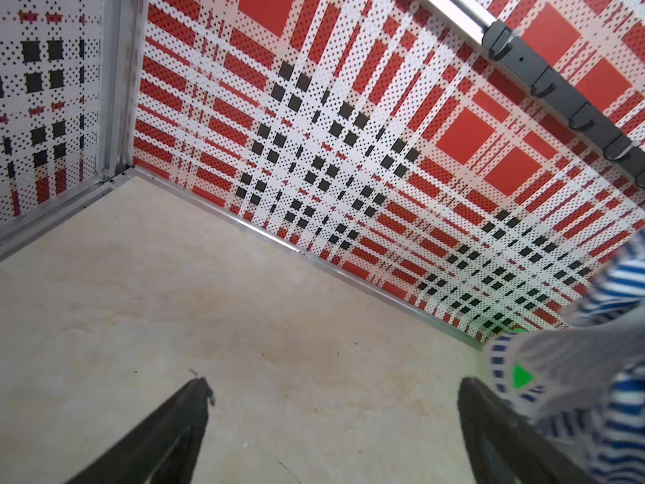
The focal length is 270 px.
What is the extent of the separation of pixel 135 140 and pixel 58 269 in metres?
0.272

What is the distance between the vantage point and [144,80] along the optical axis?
0.456 metres

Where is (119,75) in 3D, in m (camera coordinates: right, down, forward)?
(-0.312, -0.239, 0.426)

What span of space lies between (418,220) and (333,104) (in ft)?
0.909

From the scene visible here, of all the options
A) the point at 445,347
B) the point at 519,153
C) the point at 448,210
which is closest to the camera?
the point at 519,153

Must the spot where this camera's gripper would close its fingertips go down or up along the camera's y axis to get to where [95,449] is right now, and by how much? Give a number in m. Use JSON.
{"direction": "down", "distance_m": 0.126}

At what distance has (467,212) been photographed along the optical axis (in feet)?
1.786

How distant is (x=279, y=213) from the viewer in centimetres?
59.2

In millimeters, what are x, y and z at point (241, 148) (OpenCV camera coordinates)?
(-151, -164, 513)

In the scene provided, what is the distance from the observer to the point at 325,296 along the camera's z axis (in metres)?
0.531

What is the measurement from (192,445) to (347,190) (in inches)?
19.45

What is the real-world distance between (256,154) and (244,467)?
1.450 feet

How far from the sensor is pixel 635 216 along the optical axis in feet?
1.635

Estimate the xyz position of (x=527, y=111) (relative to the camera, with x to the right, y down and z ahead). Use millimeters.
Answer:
(332, -197, 425)

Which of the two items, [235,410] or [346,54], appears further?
[346,54]

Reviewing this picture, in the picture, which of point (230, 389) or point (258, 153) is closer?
point (230, 389)

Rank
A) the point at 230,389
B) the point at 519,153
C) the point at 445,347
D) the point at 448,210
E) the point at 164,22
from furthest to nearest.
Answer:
the point at 445,347 > the point at 448,210 > the point at 519,153 > the point at 164,22 > the point at 230,389

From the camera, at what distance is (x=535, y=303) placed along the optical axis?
65.5cm

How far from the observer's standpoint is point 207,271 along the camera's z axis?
44.1 centimetres

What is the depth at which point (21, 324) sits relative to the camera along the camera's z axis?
11.51 inches

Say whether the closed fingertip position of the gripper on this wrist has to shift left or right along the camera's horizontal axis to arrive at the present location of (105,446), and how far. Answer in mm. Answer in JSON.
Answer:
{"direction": "left", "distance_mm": 204}

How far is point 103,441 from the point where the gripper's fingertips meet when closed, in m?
0.293

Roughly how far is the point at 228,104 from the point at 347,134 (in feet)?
0.690

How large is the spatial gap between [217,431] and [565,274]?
73.8cm

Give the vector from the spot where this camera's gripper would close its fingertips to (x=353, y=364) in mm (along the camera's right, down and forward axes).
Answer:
(50, 141, 362)

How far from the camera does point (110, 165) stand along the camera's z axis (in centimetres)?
50.2

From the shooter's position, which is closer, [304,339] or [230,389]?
[230,389]
